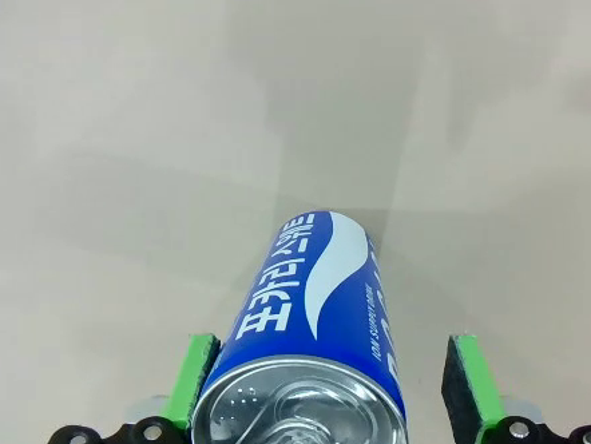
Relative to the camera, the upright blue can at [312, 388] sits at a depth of 0.10 meters.
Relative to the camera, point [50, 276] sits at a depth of 0.26 meters.
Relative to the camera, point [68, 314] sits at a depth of 0.26 meters.
